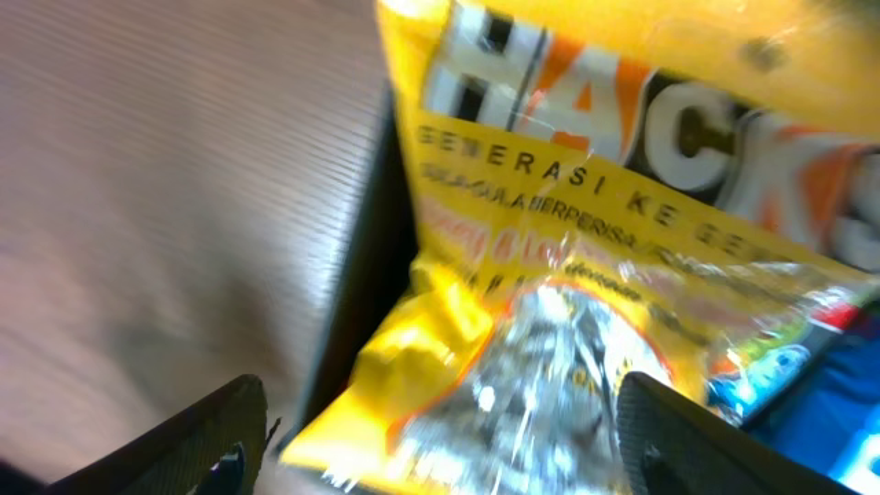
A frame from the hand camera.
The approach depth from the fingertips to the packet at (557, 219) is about 0.041 m.
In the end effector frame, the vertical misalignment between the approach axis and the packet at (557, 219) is 0.027 m up.
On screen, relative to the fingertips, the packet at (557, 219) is higher.
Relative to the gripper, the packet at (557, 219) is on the right.
